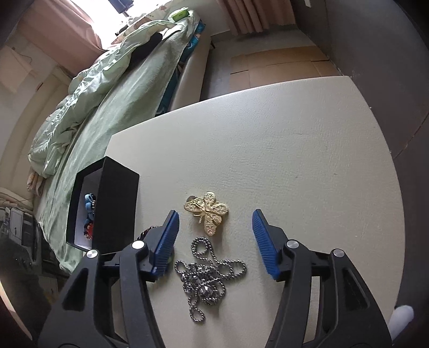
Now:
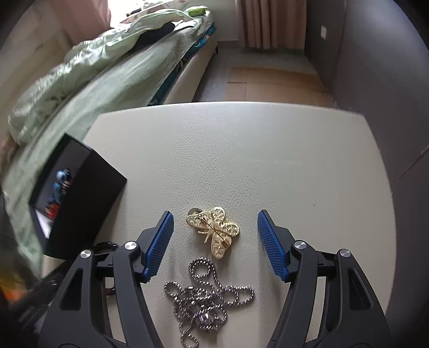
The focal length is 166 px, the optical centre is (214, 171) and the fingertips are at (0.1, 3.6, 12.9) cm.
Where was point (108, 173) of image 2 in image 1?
[124, 172]
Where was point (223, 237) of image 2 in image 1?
[213, 217]
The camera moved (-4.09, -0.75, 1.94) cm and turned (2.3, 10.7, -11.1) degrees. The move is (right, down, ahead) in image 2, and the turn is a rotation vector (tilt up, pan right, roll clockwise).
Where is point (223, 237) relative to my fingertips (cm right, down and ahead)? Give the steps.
Same point in image 1: (213, 217)
Lens distortion: small
With the camera's turn undone = (213, 217) rotated by (-2.3, -10.7, 11.1) degrees = (172, 221)
Disparity in x = 172 - 223 = -51 px
Pixels from centre = 172 - 214 = -42 px
Depth = (focal length · move right - pixels from centre · move ahead) / disparity = (166 · (-4.09) - (-42) · 1.94) / (-51) = (-678.94 - (-81.48)) / (-51) = -597.46 / (-51) = 11.7 cm
Right of the camera ≈ 0.7 cm
Down from the camera ≈ 5.0 cm
From the fingertips = (right, down, depth) - fingertips = (0.7, 5.0, 11.7) - (0.1, 3.6, 12.9) = (0.6, 1.4, -1.2) cm
Between the fingers? yes
